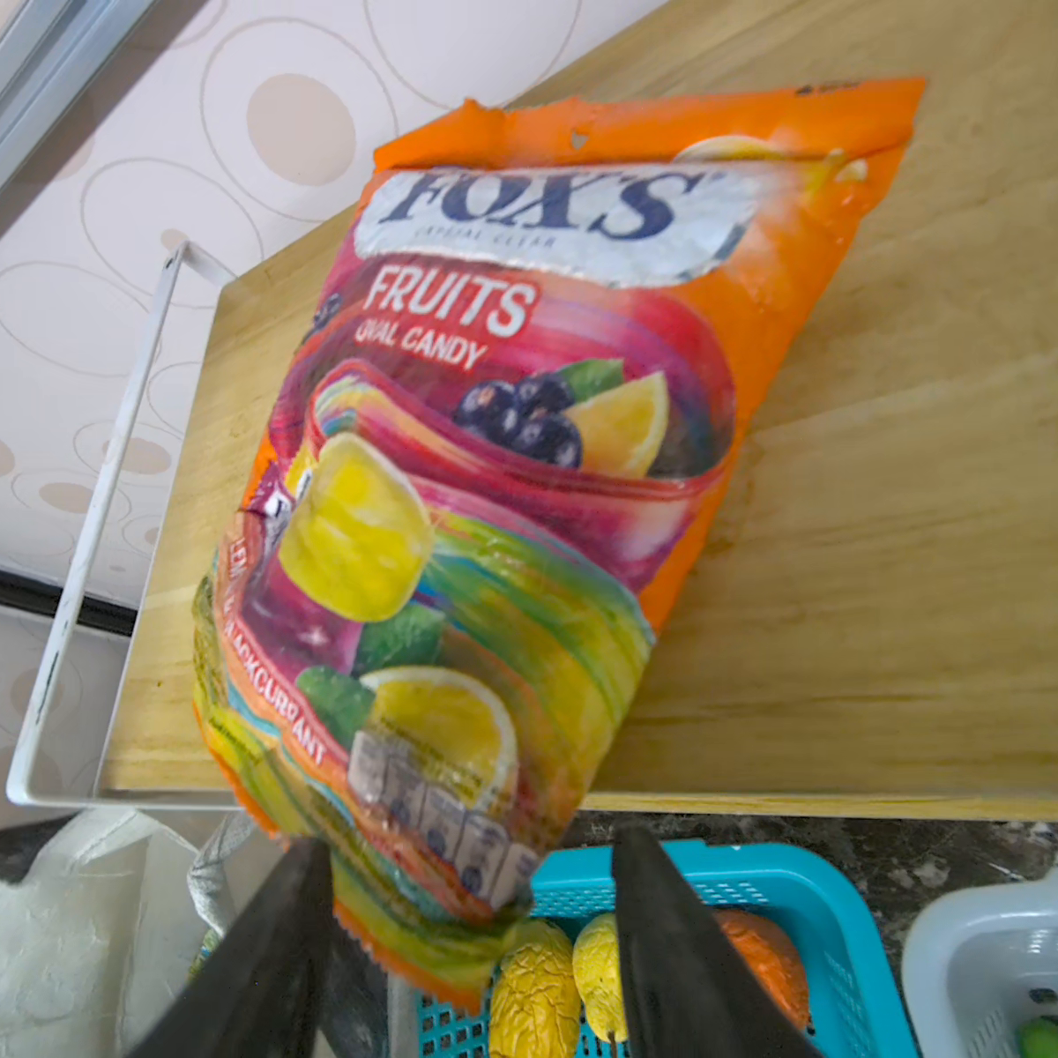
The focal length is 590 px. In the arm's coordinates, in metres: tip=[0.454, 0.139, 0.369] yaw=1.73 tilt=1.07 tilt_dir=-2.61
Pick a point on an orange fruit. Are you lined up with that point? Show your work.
Orange fruit: at (758, 938)
Where the gripper would land if it went straight down: (466, 861)
Offset right in the picture ≈ -0.017 m (measured in the arm's xy plane; from this camera angle, the point appears right of the landing spot)
Offset up in the picture ≈ -0.035 m
Picture right, in the arm's axes = (cos(yaw), sin(yaw)) = (cos(1.73), sin(1.73)) = (-0.159, 0.987)
Picture up, in the arm's axes = (-sin(yaw), cos(yaw)) = (-0.987, -0.159)
Move = offset right × picture right + offset up × picture up = -0.017 × (-0.159, 0.987) + (-0.035) × (-0.987, -0.159) = (0.037, -0.011) m
Goal = tip + move = (0.454, 0.139) + (0.037, -0.011) = (0.491, 0.128) m
Distance to move = √(0.037² + (-0.011)²) = 0.039 m
Lined up (within 0.02 m)? 0.039 ≥ 0.02, so no
